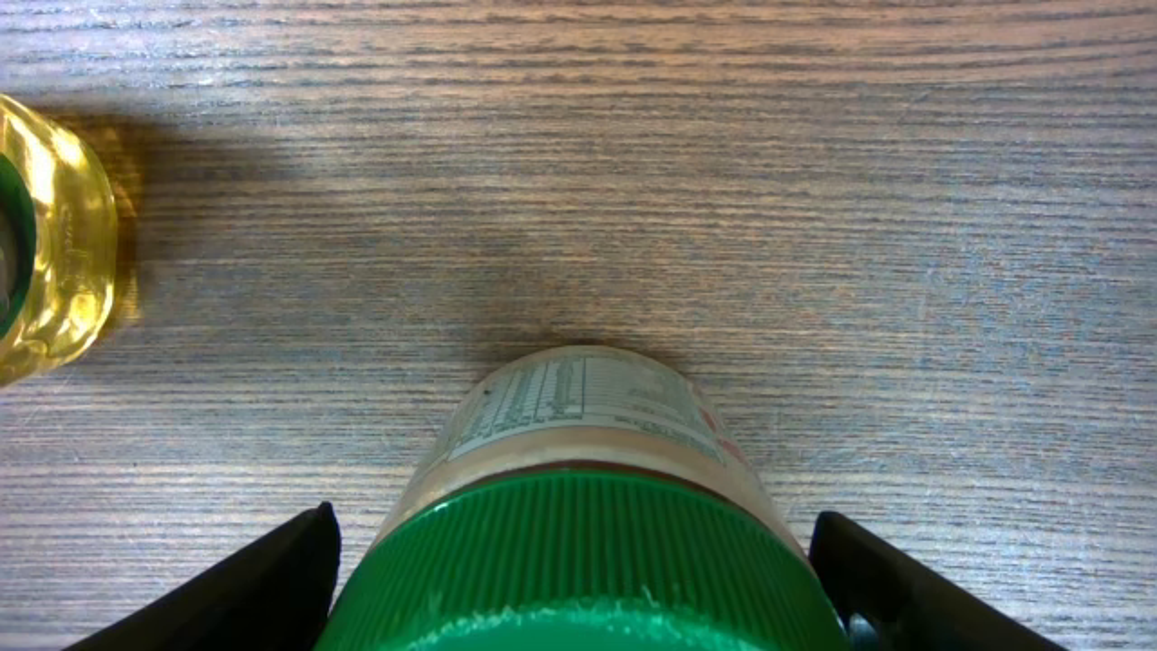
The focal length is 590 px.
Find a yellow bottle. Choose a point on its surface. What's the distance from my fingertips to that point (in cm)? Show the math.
Where the fingertips would meet: at (571, 539), depth ~ 9.5 cm
Yellow bottle: at (58, 210), depth ~ 10.9 cm
Ahead = object depth - fingertip depth = 10.9 - 9.5 = 1.4 cm
Right of the fingertips ~ -9.6 cm
Down from the fingertips ~ -5.6 cm
Total distance = sqrt(ahead**2 + right**2 + down**2) = sqrt(1.4**2 + (-9.6)**2 + (-5.6)**2) = 11.2 cm
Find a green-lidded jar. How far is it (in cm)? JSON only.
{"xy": [584, 532], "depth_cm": 6.3}
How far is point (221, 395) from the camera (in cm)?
13.3
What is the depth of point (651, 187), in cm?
12.0
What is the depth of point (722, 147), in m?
0.118
